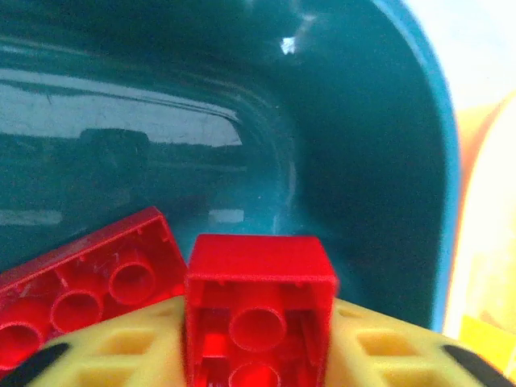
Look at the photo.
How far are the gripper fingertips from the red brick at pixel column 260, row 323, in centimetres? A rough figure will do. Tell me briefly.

Measured from the fingertips, the red brick at pixel column 260, row 323 is 2 centimetres away.

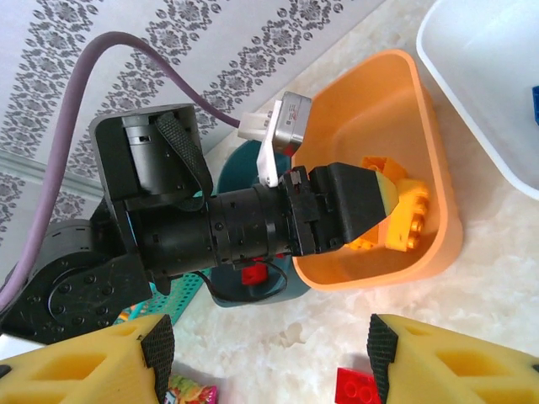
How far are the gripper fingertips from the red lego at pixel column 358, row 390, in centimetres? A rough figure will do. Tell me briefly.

Measured from the fingertips, the red lego at pixel column 358, row 390 is 26 centimetres away.

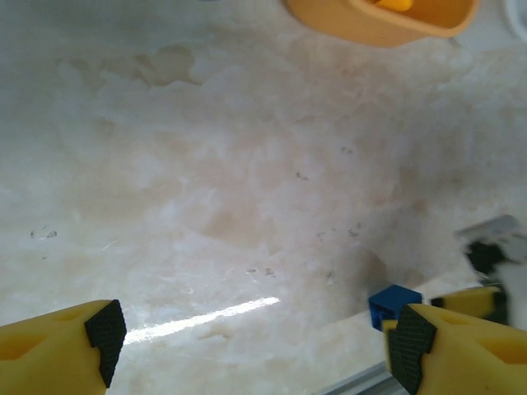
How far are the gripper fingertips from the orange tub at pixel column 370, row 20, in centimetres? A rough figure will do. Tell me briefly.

Measured from the fingertips, the orange tub at pixel column 370, row 20 is 21 centimetres away.

